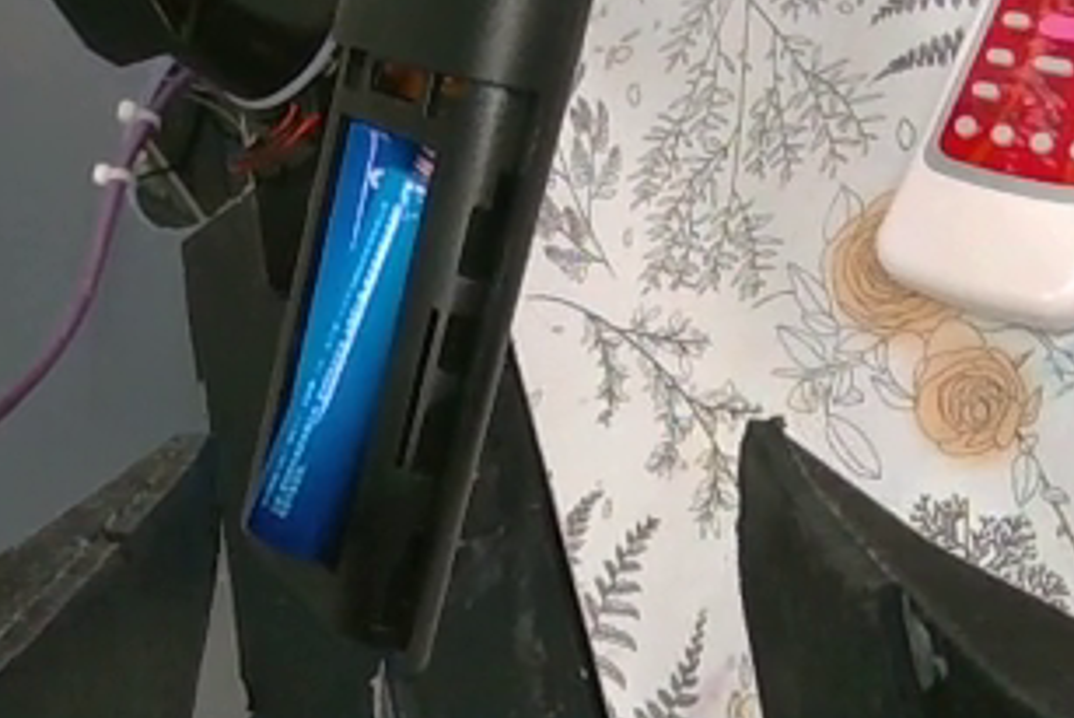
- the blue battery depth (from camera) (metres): 0.142
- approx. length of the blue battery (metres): 0.044
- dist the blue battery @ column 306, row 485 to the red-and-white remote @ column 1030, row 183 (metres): 0.228
